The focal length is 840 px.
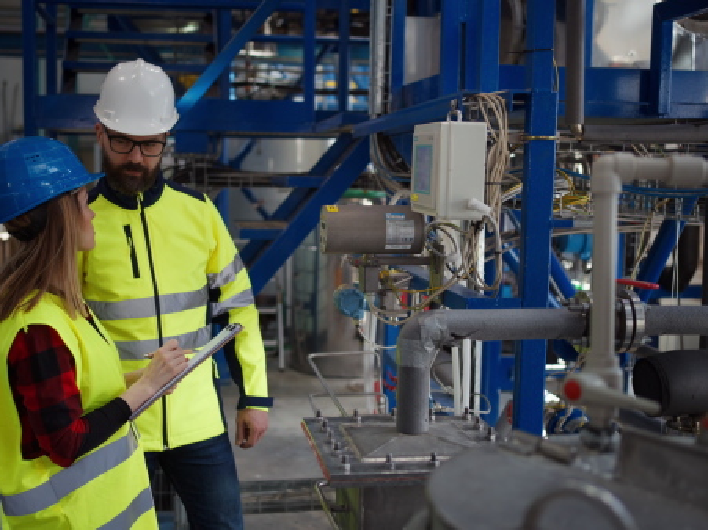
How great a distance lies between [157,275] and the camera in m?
2.54

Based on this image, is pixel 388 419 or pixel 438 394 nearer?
pixel 388 419

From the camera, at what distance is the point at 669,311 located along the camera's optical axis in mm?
2520

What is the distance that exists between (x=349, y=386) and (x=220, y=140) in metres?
2.48

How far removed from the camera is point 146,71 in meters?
2.83

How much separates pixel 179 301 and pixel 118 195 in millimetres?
380

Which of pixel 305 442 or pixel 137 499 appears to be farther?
pixel 305 442

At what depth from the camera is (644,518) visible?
974 mm

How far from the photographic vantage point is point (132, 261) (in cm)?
252

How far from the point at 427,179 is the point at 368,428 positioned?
2.71 feet

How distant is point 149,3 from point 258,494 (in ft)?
10.3

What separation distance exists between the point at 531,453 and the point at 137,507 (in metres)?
1.27

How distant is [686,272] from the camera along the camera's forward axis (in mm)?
6477

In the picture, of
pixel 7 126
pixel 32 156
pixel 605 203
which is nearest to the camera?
pixel 605 203

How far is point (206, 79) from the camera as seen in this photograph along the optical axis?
15.0 feet

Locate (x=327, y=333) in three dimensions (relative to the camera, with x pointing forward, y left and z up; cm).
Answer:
(783, 25, -64)

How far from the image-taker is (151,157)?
103 inches

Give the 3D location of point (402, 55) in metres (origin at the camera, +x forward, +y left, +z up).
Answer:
(3.70, -0.21, 0.92)

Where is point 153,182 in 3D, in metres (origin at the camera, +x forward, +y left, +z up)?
(2.61, 0.63, 0.26)

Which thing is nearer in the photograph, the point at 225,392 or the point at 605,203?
the point at 605,203

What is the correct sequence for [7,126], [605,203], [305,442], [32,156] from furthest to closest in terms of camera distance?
[7,126], [305,442], [32,156], [605,203]

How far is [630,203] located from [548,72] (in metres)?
2.22

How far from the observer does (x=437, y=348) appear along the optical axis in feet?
7.26
